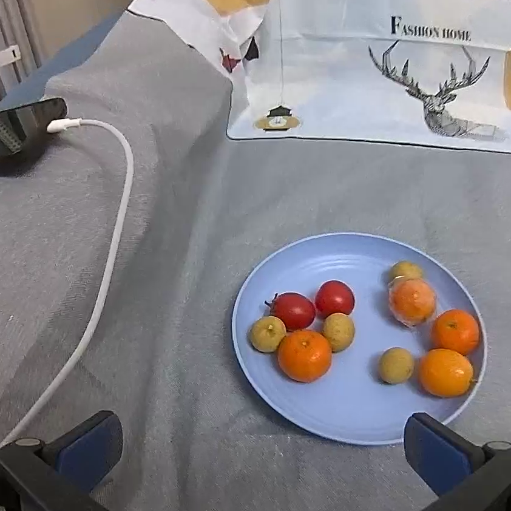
Suppose the fingers open to 13 cm. Is the light blue plate at (347, 405) too wide to slip between them?
[1] No
[2] Yes
-> [2]
Which direction on screen, down or up, brings the light blue plate at (347, 405) to the yellow-green fruit at (337, 328)?
[1] up
[2] down
-> [1]
